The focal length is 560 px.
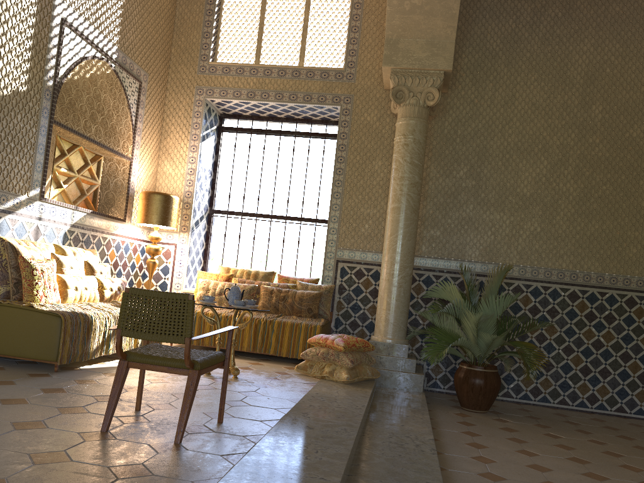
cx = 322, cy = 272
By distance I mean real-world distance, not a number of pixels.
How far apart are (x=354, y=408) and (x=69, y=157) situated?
20.1 feet

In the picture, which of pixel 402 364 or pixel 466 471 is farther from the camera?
pixel 402 364

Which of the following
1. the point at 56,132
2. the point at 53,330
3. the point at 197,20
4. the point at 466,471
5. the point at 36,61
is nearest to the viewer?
the point at 466,471

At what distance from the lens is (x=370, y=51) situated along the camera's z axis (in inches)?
431

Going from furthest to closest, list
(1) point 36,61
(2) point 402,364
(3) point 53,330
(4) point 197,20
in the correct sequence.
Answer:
(4) point 197,20 → (2) point 402,364 → (1) point 36,61 → (3) point 53,330

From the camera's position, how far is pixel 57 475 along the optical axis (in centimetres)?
356

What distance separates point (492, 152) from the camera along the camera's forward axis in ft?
34.6

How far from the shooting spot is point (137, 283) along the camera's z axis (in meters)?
11.2

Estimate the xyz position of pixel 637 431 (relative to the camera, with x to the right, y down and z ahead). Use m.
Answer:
(5.05, 2.54, 8.92)

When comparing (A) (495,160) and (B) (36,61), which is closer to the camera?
(B) (36,61)

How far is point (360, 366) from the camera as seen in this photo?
863 cm

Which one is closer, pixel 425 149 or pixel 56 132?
pixel 56 132

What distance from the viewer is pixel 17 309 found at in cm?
676

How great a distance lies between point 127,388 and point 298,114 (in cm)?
741

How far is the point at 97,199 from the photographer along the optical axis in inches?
390

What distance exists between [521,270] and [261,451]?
7356mm

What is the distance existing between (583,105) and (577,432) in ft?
19.5

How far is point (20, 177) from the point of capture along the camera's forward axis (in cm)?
757

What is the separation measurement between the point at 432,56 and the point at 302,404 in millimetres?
6548

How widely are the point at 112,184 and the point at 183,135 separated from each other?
2.03 metres

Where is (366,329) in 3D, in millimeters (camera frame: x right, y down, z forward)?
(856, 1093, 10747)

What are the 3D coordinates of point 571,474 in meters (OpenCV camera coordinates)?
(2.73, 2.21, 6.10)

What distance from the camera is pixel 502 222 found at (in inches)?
412
